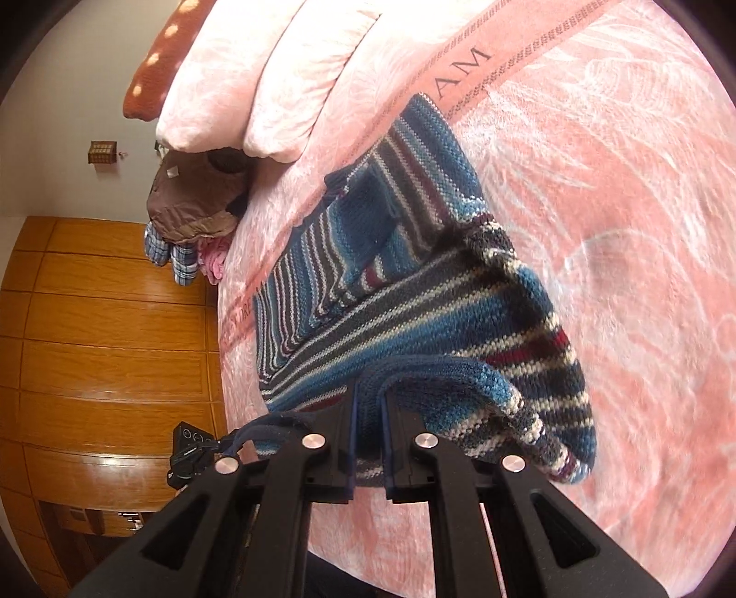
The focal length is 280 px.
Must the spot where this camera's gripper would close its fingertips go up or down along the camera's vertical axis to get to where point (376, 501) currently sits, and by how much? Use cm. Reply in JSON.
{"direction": "down", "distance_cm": 17.6}

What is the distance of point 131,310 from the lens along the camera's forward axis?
5.176 ft

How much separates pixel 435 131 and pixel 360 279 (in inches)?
6.46

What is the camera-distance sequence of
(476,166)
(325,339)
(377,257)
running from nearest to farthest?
(476,166)
(377,257)
(325,339)

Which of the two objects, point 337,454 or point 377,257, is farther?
point 377,257

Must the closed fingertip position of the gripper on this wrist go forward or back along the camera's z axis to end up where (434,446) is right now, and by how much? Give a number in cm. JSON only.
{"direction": "back", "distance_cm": 5.5}

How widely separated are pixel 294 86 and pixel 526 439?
0.602 m

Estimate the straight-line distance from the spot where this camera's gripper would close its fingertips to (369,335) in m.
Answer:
0.161

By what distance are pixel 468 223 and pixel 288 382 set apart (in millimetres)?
366

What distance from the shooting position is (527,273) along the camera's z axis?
155mm

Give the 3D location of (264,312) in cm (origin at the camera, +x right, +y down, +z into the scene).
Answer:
(-19.5, -0.3, 51.2)

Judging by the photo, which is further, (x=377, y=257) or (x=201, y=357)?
(x=201, y=357)

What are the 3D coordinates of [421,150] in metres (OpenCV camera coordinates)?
(0.048, -0.144, 0.217)

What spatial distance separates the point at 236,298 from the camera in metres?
0.765

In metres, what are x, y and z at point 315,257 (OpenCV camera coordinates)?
(-0.068, -0.074, 0.361)

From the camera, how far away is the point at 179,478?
0.312 metres

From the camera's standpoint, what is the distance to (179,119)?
1.146ft

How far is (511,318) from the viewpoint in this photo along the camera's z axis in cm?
17.2

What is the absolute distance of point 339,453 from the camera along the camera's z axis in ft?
0.252

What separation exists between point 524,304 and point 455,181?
0.100m

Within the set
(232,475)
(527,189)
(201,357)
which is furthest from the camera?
(201,357)

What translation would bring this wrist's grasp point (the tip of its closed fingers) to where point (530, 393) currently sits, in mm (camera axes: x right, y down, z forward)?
(105, 15, 28)

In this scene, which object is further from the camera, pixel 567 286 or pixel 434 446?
pixel 567 286

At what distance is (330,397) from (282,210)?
0.393 m

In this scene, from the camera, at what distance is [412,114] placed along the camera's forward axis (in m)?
0.229

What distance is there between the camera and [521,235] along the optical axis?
17.8 cm

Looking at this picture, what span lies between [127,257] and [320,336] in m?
2.355
